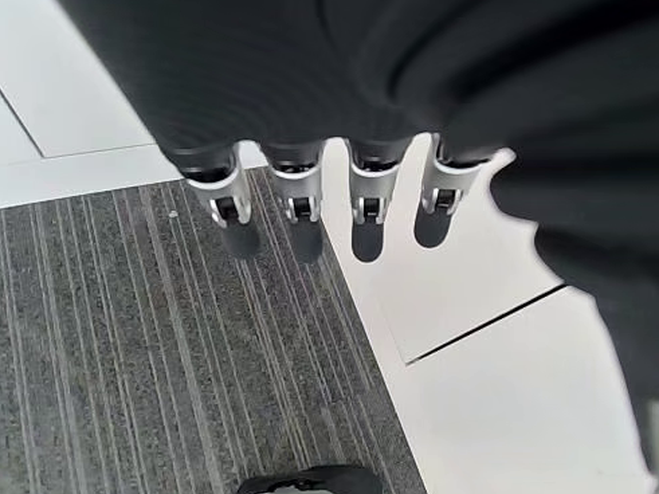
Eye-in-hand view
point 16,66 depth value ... 49.0 cm
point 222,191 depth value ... 13.6 cm
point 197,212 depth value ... 66.7 cm
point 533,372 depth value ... 33.9 cm
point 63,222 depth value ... 62.3 cm
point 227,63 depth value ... 6.8 cm
